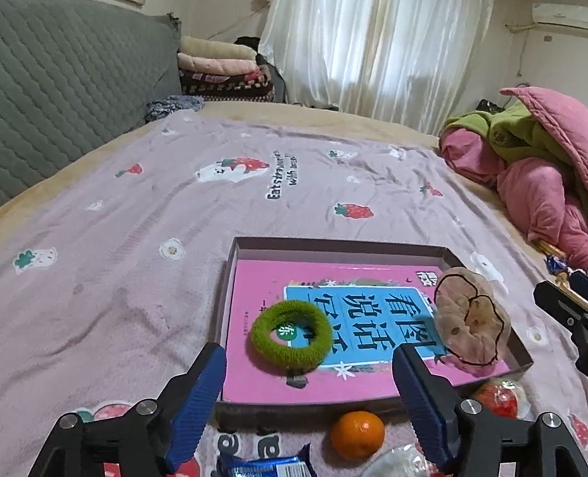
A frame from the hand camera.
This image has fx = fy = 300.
Judging from the image, how far is the spot at pixel (x=327, y=355) from the spot at pixel (x=372, y=453)? Answer in centimetres. Digits only. 10.4
Can you tell how far the spot at pixel (x=167, y=343) is from the camera? Answer in centimetres. Digits only. 24.7
Can the camera see the shallow box right now? Answer yes or no. Yes
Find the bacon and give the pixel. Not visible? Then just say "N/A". N/A
